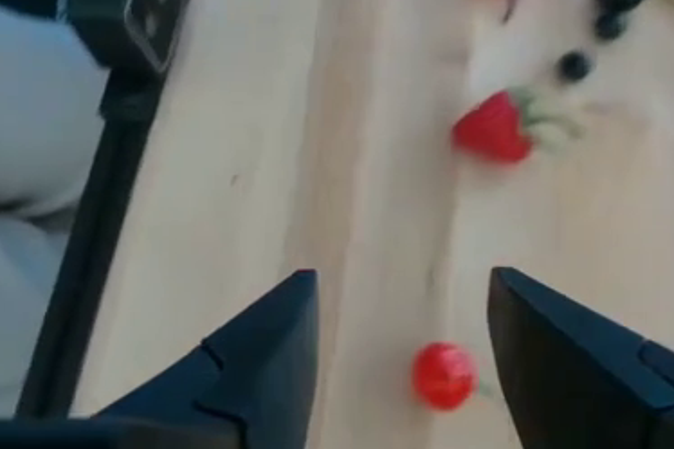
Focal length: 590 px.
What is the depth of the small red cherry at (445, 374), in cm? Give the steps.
Physical size: about 2.4 cm
Opposite edges: (445, 343), (445, 410)
Apparent size = 410 - 343 = 67 px
Distance = focal length * physical size / apparent size = 590 * 2.4 / 67 = 21.1 cm
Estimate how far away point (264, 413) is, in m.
0.064
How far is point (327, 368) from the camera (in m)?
0.232
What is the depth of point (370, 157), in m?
0.262
